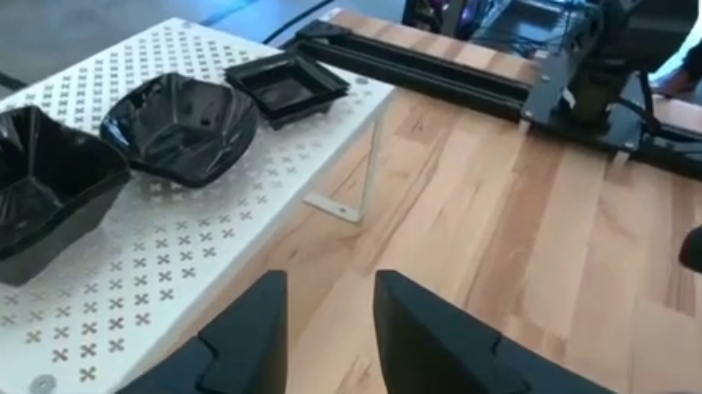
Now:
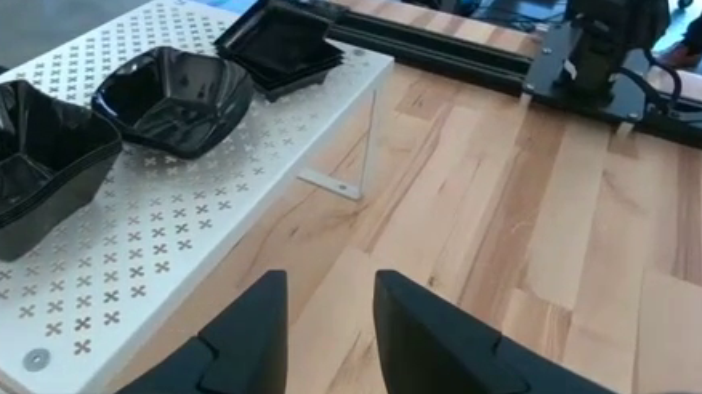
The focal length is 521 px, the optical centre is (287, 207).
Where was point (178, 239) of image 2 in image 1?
[182, 267]
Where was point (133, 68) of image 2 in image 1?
[143, 95]
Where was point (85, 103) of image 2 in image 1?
[93, 127]
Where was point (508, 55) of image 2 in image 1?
[507, 81]
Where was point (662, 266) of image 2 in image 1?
[655, 296]
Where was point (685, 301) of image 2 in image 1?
[678, 332]
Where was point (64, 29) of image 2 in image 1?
[69, 39]
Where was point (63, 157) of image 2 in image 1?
[74, 185]
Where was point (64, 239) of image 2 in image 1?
[71, 264]
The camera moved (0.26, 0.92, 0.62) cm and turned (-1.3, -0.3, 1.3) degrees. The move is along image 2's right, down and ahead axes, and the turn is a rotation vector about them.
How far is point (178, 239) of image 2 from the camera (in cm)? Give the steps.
In image 1: (182, 267)
Lens distortion: small
Without the rotation = (182, 267) rotated by (1.3, 0.3, -1.3) degrees = (186, 257)
Shift in y = 257 - 239 = 18 px
Pixels from centre = 257 - 207 = 50 px
Depth = (focal length × move down - pixels from centre × move ahead) / shift = (521 × 0.92 - 50 × 0.62) / 18 = (479.32 - 31) / 18 = 448.32 / 18 = 24.9 cm
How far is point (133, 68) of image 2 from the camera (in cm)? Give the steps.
In image 1: (143, 95)
Lens distortion: small
Without the rotation = (143, 95) rotated by (1.3, 0.3, -1.3) degrees = (143, 86)
Shift in y = 86 - 68 = 18 px
Pixels from centre = 86 - 207 = -121 px
Depth = (focal length × move down - pixels from centre × move ahead) / shift = (521 × 0.92 - (-121) × 0.62) / 18 = (479.32 - (-75.02)) / 18 = 554.34 / 18 = 30.8 cm
